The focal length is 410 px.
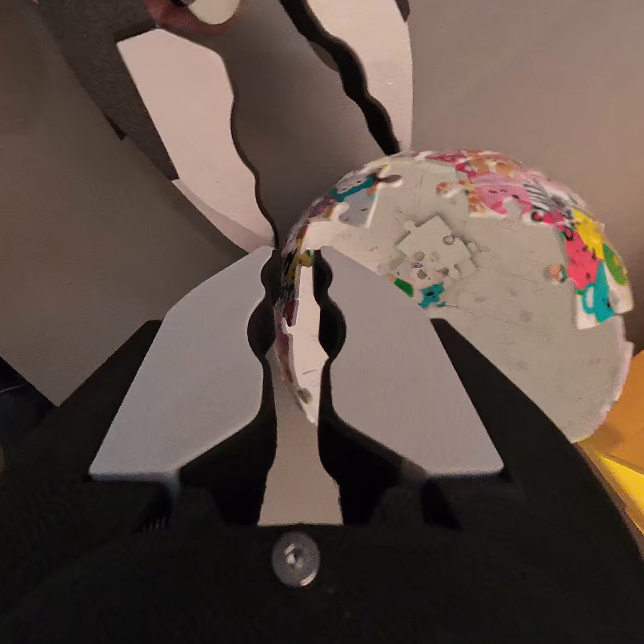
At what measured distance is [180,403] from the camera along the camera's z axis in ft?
0.25

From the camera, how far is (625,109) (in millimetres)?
221

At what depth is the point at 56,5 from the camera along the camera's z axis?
0.09m

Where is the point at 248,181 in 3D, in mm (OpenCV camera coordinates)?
(-26, -49, 136)

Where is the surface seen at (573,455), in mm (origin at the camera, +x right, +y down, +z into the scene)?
(40, 21, 71)

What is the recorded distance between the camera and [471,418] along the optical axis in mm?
76

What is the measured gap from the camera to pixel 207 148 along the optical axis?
4.87 inches

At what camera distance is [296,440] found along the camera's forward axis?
26.8cm

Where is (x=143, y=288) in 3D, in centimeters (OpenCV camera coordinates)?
(-10.8, -2.1, 23.7)

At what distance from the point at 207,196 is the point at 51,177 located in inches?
5.89

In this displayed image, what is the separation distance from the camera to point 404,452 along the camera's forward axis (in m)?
0.07

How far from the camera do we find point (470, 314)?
131 mm

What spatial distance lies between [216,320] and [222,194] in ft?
0.19

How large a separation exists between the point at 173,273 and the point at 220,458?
0.619 ft

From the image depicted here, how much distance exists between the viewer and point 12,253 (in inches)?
8.99

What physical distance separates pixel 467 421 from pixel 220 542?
45 mm

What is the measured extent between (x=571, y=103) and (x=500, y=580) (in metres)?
0.25
